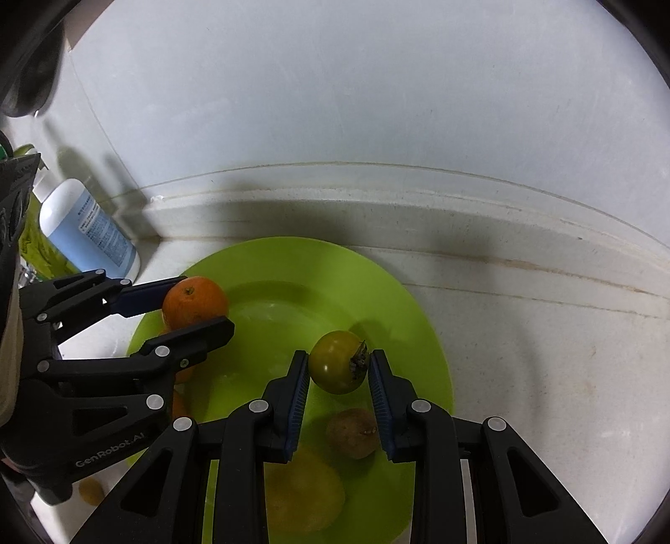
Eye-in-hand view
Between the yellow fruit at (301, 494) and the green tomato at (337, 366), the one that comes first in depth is the yellow fruit.
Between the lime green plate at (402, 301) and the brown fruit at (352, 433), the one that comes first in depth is the brown fruit.
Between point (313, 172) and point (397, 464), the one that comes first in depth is point (397, 464).
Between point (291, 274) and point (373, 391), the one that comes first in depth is point (373, 391).
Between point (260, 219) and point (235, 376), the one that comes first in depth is point (235, 376).
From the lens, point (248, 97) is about 0.114 m away.
